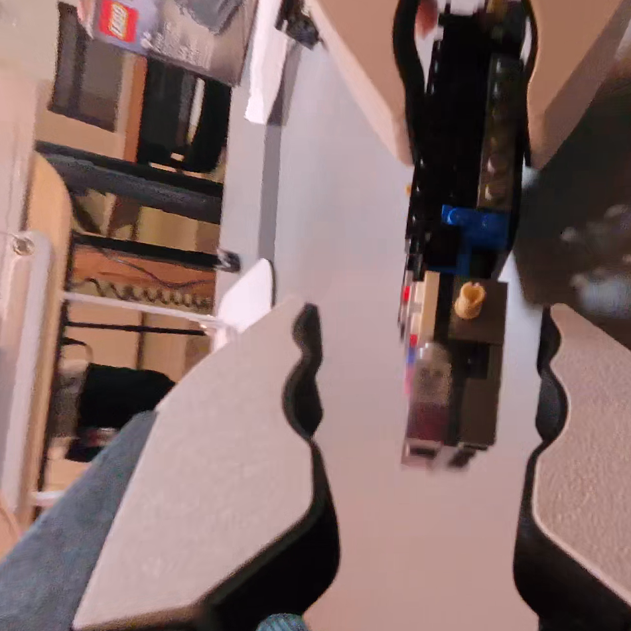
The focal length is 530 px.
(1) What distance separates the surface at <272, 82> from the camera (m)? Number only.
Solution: 0.460
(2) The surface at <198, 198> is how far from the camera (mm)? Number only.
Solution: 689
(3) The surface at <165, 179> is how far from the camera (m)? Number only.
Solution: 1.639
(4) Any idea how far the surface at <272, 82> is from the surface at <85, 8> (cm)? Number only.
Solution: 23.6
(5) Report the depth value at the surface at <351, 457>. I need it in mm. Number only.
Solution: 283
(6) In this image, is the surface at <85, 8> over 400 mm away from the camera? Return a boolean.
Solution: True
